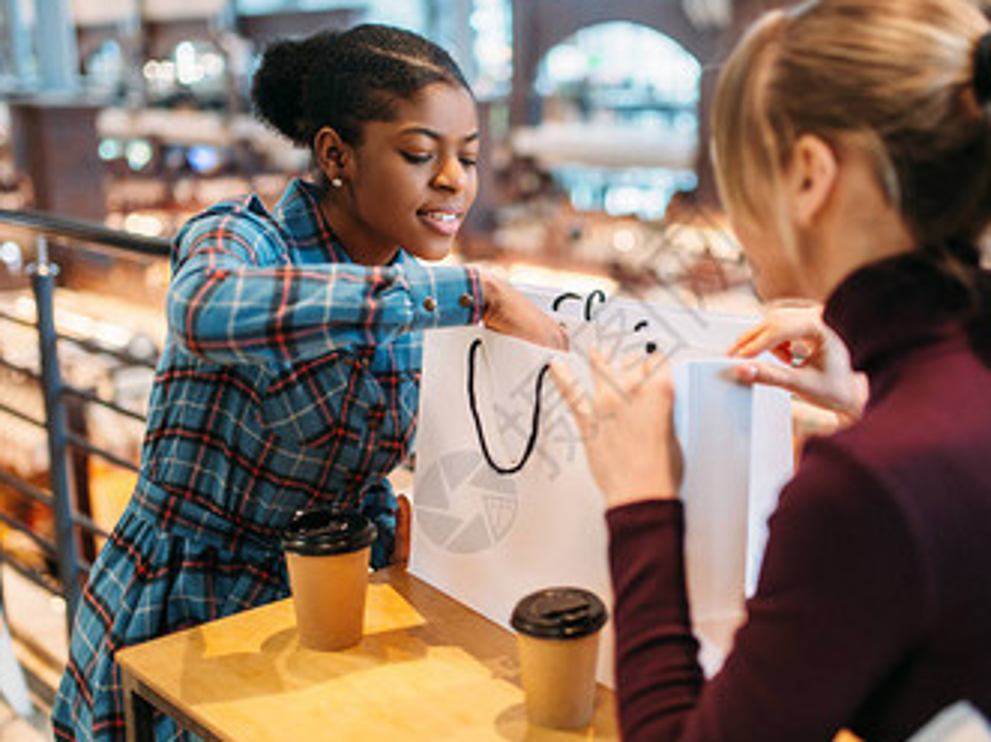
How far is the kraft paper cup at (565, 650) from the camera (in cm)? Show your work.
Edge pixels: (558, 587), (558, 730)
Physical size ≈ 12.6 cm
Apparent size = 730 - 587 = 143 px
Focal length ≈ 1160 px
Distance from the camera = focal length · physical size / apparent size = 1160 · 12.6 / 143 = 102.2 cm
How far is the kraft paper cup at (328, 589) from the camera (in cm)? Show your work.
Edge pixels: (332, 509), (317, 651)
Physical size ≈ 14.2 cm
Apparent size = √((332 - 317)² + (651 - 509)²) = 143 px
Distance from the camera = focal length · physical size / apparent size = 1160 · 14.2 / 143 = 115.2 cm
